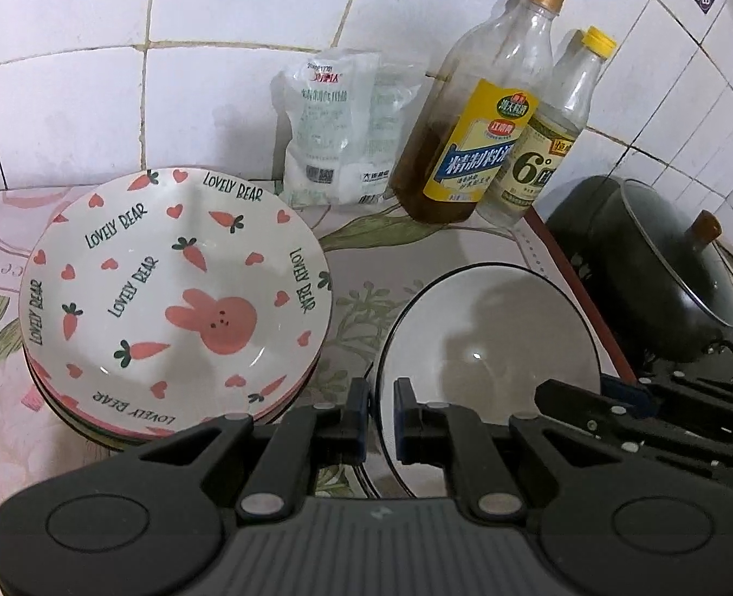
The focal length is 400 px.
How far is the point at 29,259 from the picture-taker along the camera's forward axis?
0.184 metres

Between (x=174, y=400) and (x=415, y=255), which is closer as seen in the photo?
(x=174, y=400)

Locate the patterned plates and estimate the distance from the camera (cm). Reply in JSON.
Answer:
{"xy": [174, 300], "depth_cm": 23.9}

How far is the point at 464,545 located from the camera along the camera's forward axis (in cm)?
5.0

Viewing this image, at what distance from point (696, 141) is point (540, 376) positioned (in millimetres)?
665

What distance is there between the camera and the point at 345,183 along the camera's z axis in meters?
0.336

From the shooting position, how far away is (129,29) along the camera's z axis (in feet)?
0.689

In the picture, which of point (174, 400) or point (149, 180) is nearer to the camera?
point (174, 400)

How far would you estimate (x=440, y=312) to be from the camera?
0.181 meters

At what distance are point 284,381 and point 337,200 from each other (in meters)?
0.190

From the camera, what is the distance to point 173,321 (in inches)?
9.07

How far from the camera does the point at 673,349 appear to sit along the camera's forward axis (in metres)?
0.381

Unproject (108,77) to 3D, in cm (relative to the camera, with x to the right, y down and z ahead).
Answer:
(-20.3, -17.1, 23.3)

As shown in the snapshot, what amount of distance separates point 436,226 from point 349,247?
0.360 feet

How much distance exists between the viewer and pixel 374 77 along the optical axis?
0.955 ft

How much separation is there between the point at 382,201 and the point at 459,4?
0.206 metres

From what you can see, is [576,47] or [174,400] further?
[576,47]

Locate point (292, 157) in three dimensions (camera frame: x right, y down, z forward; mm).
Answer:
(-63, -117, 322)
